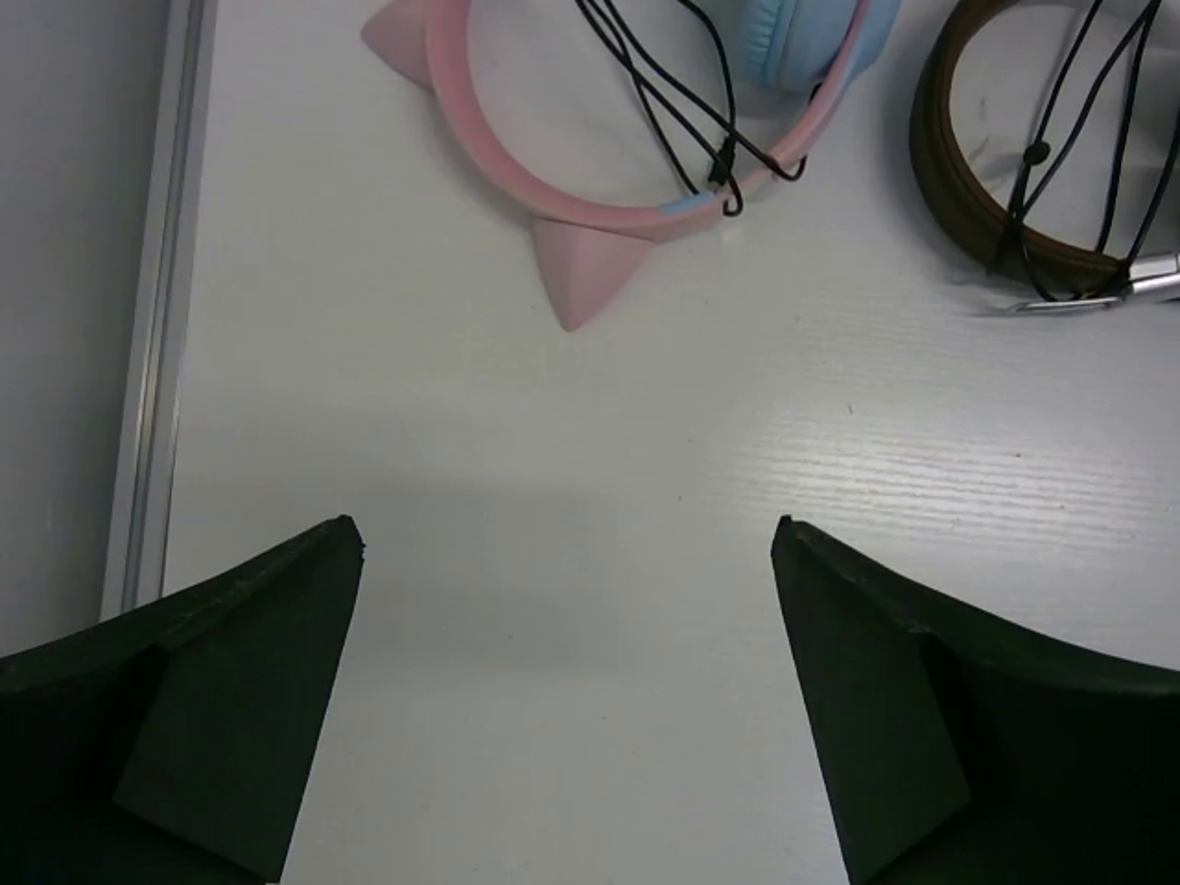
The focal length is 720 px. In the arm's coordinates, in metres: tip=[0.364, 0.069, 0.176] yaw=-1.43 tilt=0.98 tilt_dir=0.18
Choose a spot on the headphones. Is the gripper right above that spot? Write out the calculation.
Headphones: at (793, 45)
Where the gripper would land: (604, 526)
Error right in the image ~ 0.076 m
Error up in the image ~ 0.178 m
Image right, in the arm's axes = (cos(yaw), sin(yaw)) = (cos(-1.43), sin(-1.43)) = (0.140, -0.990)
Image up, in the arm's axes = (-sin(yaw), cos(yaw)) = (0.990, 0.140)
Move = error right * image right + error up * image up = 0.076 * (0.140, -0.990) + 0.178 * (0.990, 0.140) = (0.187, -0.050) m
Goal = tip + move = (0.364, 0.069) + (0.187, -0.050) = (0.551, 0.019) m
Length of the move = sqrt(0.187**2 + (-0.050)**2) = 0.194 m
Lined up (within 0.02 m)? 0.194 >= 0.02, so no
